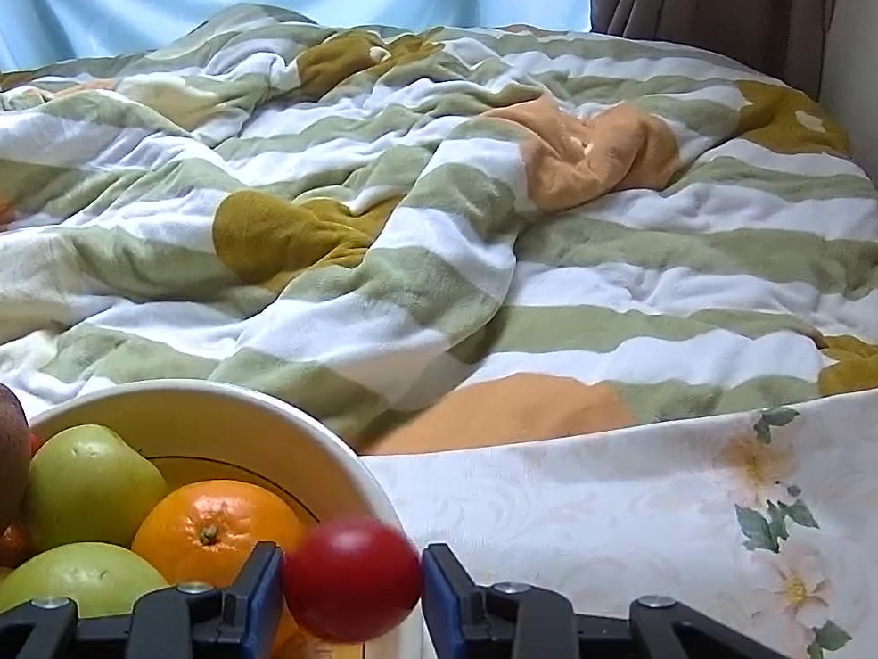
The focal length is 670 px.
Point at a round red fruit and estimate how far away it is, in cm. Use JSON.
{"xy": [354, 575], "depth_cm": 12.5}
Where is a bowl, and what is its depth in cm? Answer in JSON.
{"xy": [201, 430], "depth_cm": 24.5}
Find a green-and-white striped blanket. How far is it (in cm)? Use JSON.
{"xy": [299, 253], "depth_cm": 57.8}
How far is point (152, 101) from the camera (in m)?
0.813
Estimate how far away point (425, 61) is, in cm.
80.8
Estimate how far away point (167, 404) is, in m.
0.245
